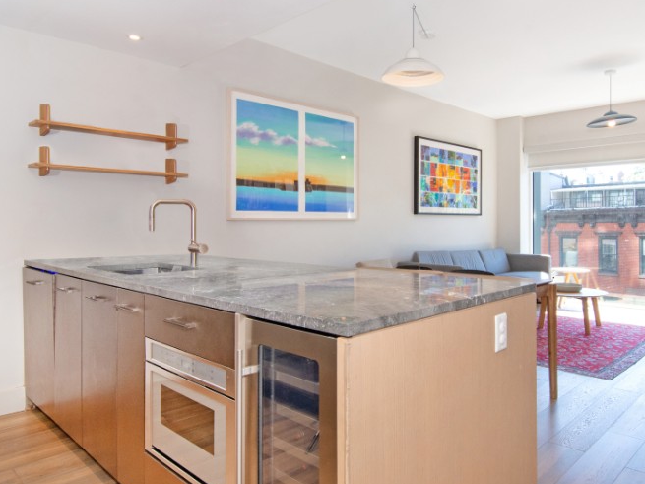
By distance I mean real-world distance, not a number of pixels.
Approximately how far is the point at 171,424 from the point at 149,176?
2153 millimetres

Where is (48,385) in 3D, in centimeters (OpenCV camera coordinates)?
(-145, 76, 274)

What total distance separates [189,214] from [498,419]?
108 inches

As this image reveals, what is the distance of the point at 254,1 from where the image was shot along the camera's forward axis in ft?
8.19

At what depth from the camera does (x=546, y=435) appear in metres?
2.51

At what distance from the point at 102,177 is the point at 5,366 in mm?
1251

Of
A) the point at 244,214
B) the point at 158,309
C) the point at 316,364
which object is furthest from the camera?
the point at 244,214

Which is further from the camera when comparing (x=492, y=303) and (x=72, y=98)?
(x=72, y=98)

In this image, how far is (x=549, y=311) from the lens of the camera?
9.84 feet

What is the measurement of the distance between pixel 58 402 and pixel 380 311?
2.19 m

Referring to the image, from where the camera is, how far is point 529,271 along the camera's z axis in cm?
600

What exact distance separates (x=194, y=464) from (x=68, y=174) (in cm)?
226

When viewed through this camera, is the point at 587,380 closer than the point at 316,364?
No

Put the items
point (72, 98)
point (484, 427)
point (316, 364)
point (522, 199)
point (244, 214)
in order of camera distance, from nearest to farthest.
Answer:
point (316, 364) → point (484, 427) → point (72, 98) → point (244, 214) → point (522, 199)

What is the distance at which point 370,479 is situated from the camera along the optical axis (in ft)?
3.53

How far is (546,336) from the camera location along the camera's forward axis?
4503mm

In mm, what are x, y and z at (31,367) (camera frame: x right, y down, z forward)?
(-1701, 727, 3020)

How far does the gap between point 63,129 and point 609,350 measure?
4.57 metres

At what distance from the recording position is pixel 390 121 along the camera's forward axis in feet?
16.6

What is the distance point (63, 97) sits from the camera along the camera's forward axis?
10.1ft

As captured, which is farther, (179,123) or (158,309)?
(179,123)

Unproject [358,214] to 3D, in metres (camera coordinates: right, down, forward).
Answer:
(0.38, -0.28, 4.69)

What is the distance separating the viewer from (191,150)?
354 centimetres
